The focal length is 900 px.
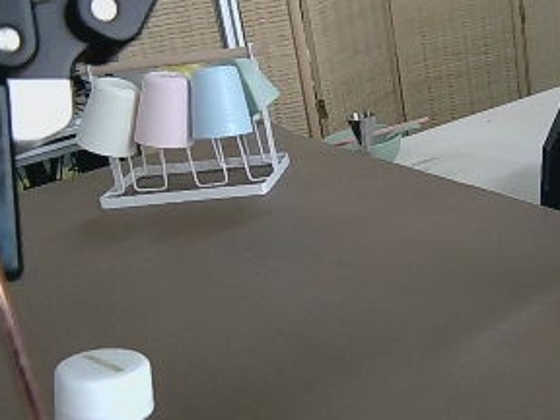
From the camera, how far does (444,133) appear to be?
63.04 inches

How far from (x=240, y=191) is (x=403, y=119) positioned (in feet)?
4.162

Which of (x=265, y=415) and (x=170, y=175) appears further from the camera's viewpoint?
(x=170, y=175)

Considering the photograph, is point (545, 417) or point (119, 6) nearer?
point (119, 6)

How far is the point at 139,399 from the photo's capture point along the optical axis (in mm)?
279

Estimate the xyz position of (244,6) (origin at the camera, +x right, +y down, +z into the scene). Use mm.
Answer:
(-73, -423, 1899)

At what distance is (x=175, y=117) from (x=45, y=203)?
259mm

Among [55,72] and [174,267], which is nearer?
[55,72]

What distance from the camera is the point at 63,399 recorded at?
0.280 meters

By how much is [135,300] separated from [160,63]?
1.300 ft

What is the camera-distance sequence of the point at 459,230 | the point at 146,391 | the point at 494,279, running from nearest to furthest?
the point at 146,391 < the point at 494,279 < the point at 459,230

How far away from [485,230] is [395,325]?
0.204m

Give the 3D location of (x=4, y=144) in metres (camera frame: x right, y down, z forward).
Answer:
(-0.050, -0.012, 0.170)

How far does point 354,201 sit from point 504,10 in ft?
5.148

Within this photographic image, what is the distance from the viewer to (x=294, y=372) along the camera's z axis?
0.699 m

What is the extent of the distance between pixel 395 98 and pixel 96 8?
85.63 inches

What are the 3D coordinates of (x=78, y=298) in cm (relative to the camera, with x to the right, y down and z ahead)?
(-20.0, 8.9, 92.3)

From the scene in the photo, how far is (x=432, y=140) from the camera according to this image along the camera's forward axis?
1.575 m

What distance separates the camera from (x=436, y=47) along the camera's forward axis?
2.337 metres

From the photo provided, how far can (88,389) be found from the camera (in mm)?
276

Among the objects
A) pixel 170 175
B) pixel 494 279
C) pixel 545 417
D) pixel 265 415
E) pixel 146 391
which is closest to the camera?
pixel 146 391

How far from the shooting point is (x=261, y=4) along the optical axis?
190.3 cm

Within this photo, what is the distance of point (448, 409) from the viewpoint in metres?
0.608
